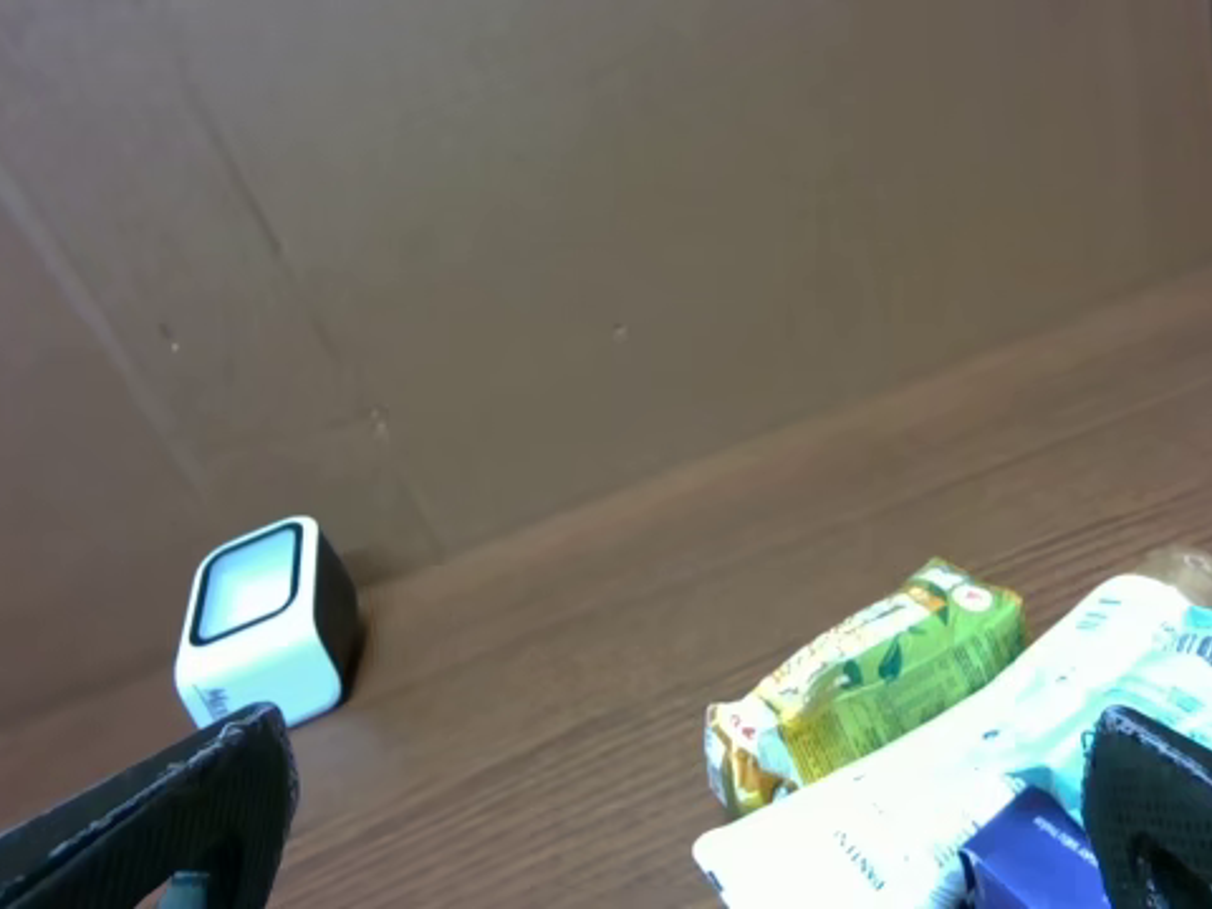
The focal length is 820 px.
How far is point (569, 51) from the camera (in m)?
0.54
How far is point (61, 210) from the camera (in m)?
0.54
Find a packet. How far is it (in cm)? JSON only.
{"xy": [925, 645], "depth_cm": 30.8}
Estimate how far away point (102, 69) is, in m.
0.51
